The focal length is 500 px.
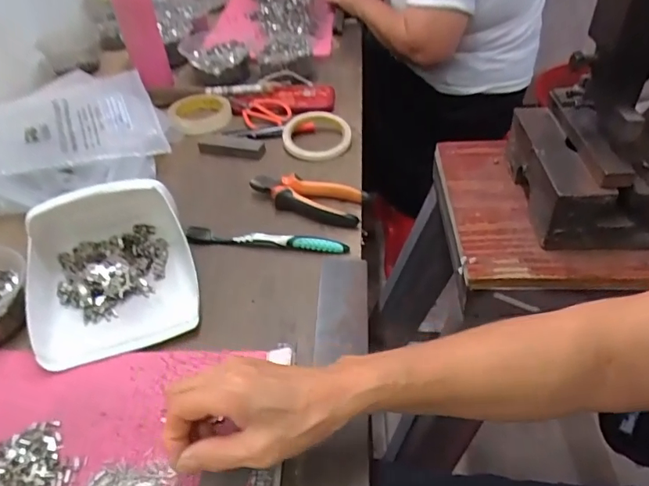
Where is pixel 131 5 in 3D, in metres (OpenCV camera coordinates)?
(-0.321, -0.395, 0.827)

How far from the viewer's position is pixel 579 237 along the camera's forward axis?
56.7 centimetres

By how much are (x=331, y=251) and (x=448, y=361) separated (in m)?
0.221

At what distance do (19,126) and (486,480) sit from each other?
755 mm

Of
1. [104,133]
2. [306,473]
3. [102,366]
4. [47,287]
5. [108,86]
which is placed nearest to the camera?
[306,473]

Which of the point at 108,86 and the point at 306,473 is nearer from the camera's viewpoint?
the point at 306,473

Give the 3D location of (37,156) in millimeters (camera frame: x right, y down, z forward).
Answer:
(-393, -118, 680)

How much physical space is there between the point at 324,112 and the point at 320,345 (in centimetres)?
40.5

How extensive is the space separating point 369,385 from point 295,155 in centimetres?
44.2

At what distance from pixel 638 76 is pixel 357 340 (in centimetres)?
40.3

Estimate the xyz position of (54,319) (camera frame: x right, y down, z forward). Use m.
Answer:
(-0.259, 0.073, 0.476)

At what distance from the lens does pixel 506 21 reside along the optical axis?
1.045m

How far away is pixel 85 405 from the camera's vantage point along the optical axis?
1.350 ft

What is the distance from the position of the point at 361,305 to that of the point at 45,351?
0.290 meters

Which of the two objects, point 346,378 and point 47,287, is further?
point 47,287

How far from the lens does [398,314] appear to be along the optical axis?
100.2cm

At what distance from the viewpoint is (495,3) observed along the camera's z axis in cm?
102.3

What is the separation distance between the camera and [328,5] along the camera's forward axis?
1.248 m

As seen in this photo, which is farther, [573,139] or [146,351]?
[573,139]

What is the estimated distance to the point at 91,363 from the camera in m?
0.443

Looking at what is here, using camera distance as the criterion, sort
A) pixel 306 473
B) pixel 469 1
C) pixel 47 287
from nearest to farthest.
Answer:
1. pixel 306 473
2. pixel 47 287
3. pixel 469 1

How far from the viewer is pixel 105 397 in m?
0.418

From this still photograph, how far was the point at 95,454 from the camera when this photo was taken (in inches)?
14.94
